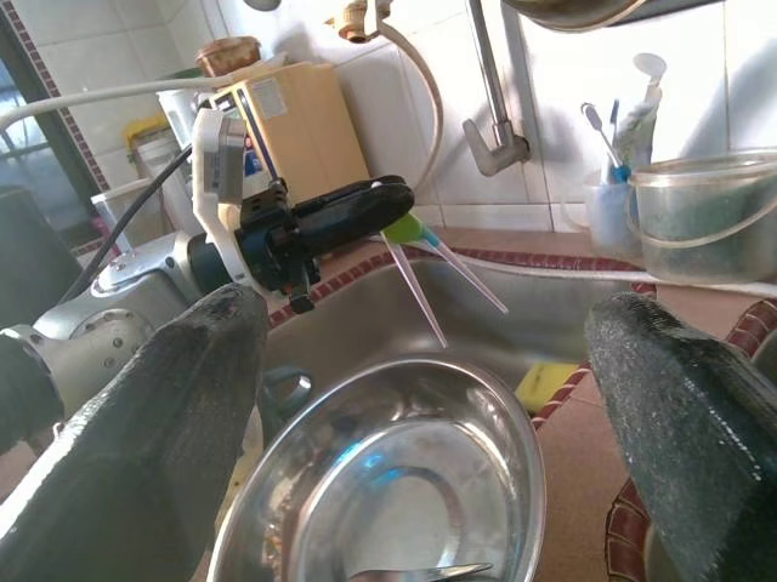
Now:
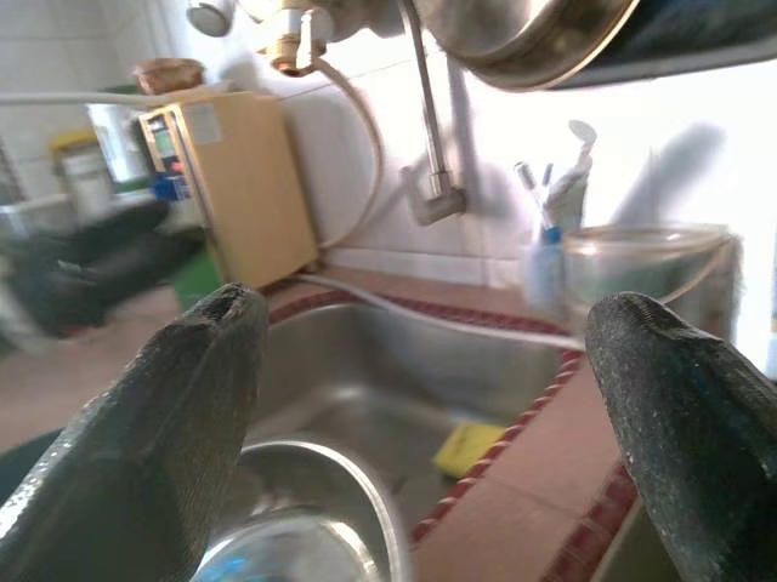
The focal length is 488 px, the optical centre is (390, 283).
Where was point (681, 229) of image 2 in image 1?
[758, 154]
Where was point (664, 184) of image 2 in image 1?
[738, 110]
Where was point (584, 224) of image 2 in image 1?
[654, 159]
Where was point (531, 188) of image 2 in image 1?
[599, 127]
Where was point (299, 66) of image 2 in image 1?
[367, 32]
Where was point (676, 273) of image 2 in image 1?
[753, 198]
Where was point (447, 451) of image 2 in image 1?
[526, 388]
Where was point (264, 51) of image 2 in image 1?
[331, 21]
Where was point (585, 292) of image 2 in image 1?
[658, 226]
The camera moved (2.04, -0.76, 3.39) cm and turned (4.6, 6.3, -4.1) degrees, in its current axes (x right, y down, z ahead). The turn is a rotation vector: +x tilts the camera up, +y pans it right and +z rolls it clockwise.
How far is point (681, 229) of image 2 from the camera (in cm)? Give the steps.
Match in image 1: (758, 154)
Lens distortion: small
Corrected for the turn = (758, 154) rotated by (-4.6, -6.3, 4.1) degrees = (681, 225)
Parallax in y = 225 - 229 = -4 px, too small to triangulate
Depth by eye: about 40.7 cm
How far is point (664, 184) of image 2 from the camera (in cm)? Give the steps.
Match in image 1: (738, 110)
Lens distortion: small
Corrected for the turn = (738, 110) rotated by (-4.6, -6.3, 4.1) degrees = (665, 184)
Parallax in x = 665 - 664 = 1 px, too small to triangulate
Depth by eye: about 42.7 cm
